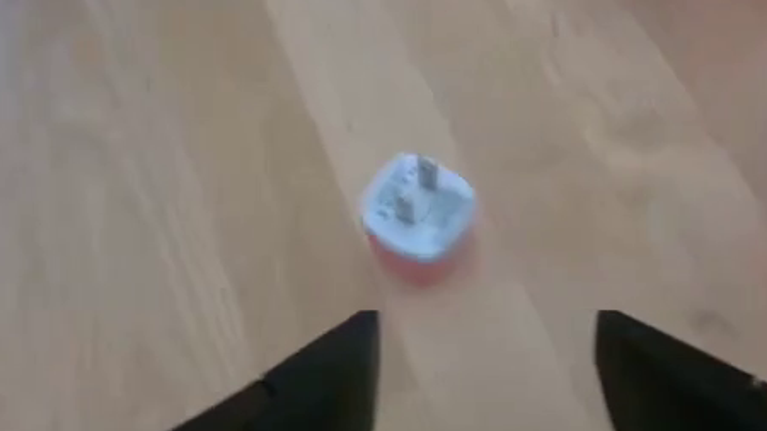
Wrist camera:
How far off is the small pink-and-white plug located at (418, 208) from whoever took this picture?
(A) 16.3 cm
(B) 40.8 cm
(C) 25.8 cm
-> A
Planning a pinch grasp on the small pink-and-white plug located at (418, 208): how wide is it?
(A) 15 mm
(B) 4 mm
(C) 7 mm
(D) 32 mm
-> D
